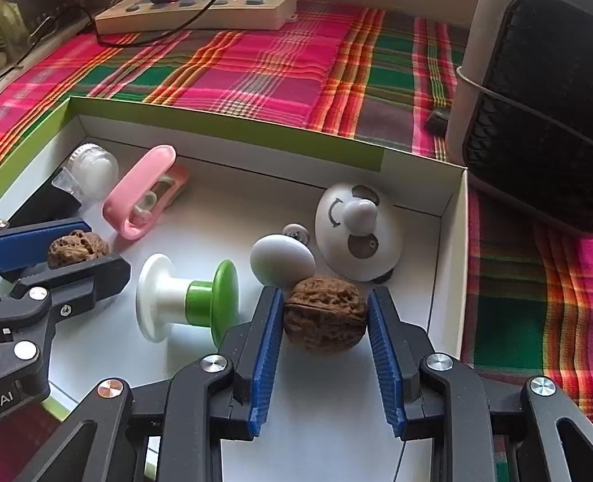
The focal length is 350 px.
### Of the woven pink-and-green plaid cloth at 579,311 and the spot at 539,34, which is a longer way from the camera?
The woven pink-and-green plaid cloth at 579,311.

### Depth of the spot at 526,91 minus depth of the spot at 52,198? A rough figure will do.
-29 mm.

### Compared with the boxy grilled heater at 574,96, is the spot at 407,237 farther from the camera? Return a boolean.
True

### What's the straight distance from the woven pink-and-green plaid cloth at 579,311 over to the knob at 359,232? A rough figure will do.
122 mm.

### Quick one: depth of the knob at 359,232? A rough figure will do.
134 mm.

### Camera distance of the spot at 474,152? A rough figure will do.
149 mm.

